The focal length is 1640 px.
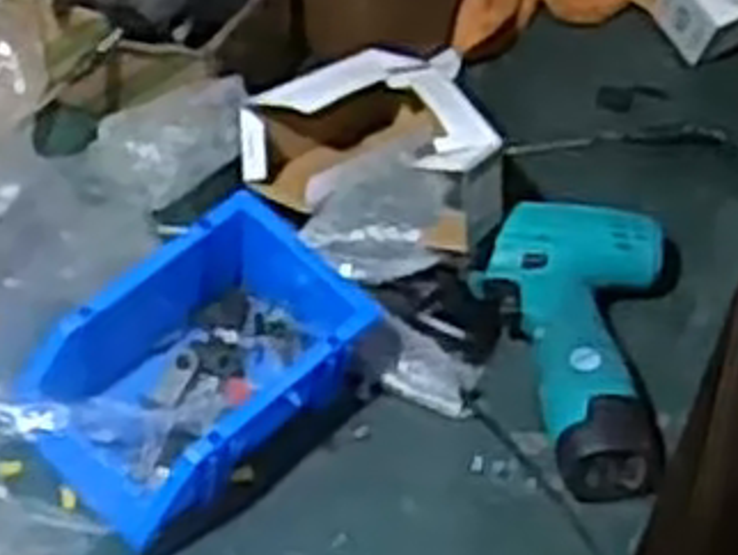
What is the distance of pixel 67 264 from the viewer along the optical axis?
3.175ft

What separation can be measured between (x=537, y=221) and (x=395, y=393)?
137 millimetres

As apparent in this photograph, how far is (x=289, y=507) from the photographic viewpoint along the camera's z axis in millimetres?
934

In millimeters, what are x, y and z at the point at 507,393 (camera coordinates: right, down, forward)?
(82, 68, 974)

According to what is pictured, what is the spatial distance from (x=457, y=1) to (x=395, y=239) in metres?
0.227

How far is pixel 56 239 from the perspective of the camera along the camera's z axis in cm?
95.9

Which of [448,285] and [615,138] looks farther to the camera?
[615,138]

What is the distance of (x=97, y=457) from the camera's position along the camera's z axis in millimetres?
899

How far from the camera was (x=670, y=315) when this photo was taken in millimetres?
1002

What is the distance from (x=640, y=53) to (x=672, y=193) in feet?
0.515

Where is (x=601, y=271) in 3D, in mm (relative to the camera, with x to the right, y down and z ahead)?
(139, -4, 978)

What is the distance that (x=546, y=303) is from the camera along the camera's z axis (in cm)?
97.0

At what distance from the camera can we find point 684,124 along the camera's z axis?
111.6 centimetres

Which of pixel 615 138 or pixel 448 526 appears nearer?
pixel 448 526

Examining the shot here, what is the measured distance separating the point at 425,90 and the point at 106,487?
1.046 ft

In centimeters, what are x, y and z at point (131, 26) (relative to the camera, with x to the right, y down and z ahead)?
(-15.3, -16.2, 105.8)

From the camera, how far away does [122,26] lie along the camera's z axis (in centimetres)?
105.9

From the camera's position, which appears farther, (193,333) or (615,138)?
(615,138)

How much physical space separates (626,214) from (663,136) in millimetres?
119

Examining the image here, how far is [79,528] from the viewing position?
0.909 m

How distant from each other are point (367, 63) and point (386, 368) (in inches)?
8.67
